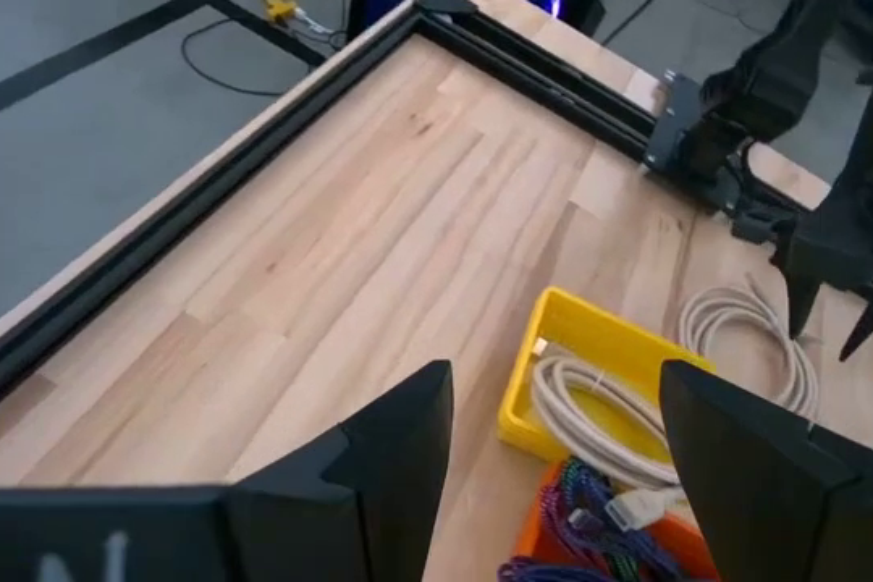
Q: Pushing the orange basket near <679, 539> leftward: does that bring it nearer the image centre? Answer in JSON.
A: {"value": "yes"}
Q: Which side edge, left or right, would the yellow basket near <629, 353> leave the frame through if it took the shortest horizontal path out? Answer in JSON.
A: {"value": "right"}
